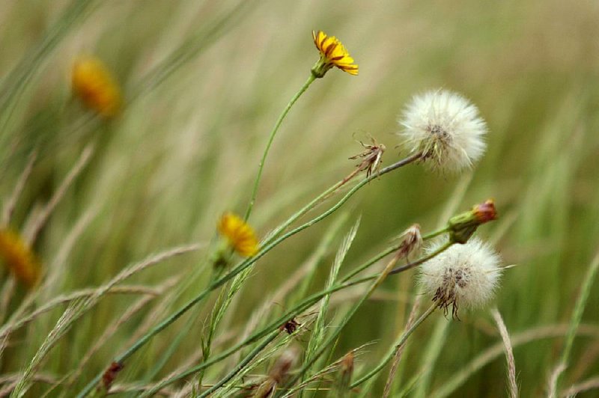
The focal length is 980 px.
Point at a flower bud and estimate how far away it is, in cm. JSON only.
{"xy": [470, 221], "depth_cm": 35.8}
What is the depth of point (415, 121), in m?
0.40
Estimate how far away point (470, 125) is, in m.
0.40
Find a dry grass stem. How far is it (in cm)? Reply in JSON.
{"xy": [56, 197], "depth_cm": 51.1}
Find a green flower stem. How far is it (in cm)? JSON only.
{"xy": [333, 190], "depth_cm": 38.3}
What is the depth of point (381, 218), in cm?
76.4
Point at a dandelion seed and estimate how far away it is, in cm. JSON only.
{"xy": [444, 130], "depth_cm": 39.3}
